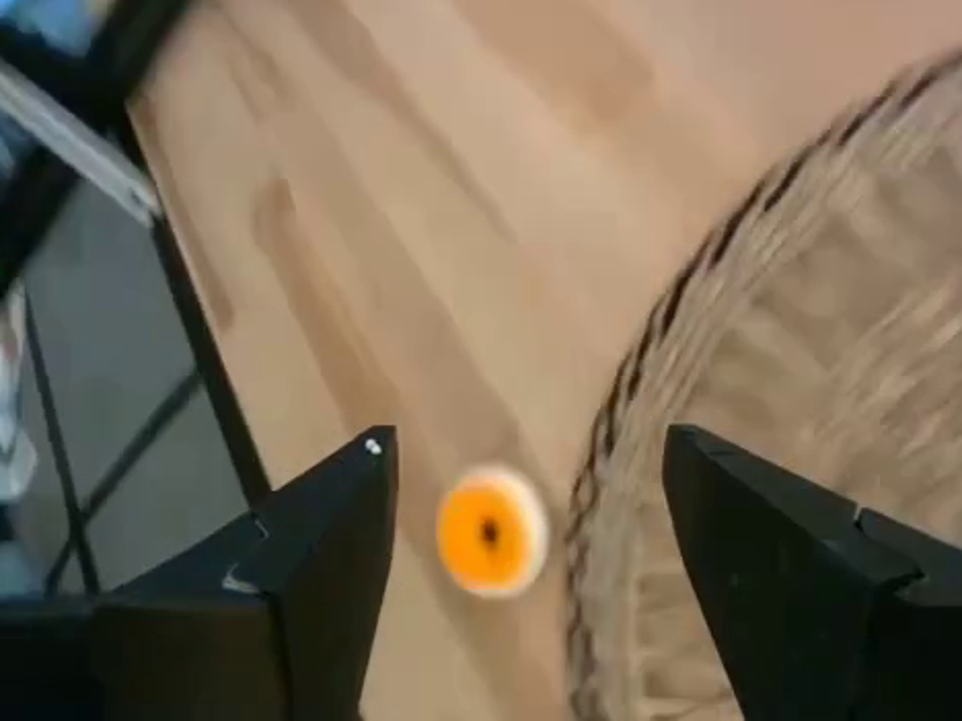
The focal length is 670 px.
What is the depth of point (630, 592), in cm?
23.1
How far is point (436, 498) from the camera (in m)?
0.286
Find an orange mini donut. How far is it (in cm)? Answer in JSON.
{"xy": [492, 528], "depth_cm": 26.7}
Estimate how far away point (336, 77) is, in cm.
36.1
